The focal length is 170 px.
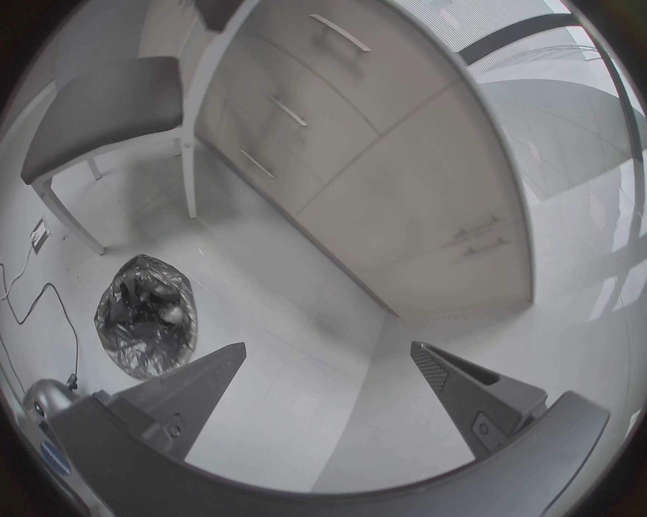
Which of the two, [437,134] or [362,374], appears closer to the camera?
[437,134]

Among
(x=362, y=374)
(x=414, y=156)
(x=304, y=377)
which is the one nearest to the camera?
(x=414, y=156)

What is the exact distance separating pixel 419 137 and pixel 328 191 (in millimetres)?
299

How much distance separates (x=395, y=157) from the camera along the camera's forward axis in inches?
14.24

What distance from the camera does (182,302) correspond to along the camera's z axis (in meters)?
0.295

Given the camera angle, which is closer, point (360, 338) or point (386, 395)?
point (386, 395)

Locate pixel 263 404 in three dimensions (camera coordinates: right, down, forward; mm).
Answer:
(-225, 547, 513)

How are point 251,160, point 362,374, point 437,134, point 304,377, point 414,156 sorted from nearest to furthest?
point 437,134
point 414,156
point 251,160
point 304,377
point 362,374

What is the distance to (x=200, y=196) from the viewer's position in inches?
23.25

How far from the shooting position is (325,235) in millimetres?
686

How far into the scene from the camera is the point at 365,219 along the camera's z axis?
54.4cm

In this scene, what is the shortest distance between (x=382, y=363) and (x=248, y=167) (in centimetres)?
110.4

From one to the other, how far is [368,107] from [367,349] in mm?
1024

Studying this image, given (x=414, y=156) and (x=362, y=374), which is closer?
(x=414, y=156)

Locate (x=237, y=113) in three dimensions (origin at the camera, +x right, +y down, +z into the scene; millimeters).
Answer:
(-274, -459, 413)

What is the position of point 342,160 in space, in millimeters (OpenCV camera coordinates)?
(51, -262, 425)

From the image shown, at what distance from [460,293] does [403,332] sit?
0.389 m

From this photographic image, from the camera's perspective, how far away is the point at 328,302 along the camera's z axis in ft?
2.675

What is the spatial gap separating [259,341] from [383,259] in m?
0.562

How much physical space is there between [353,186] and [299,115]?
0.244 metres

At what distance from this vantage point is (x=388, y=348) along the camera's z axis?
0.852 metres

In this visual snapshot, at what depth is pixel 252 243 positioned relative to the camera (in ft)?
2.228

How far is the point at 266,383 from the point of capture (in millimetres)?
548
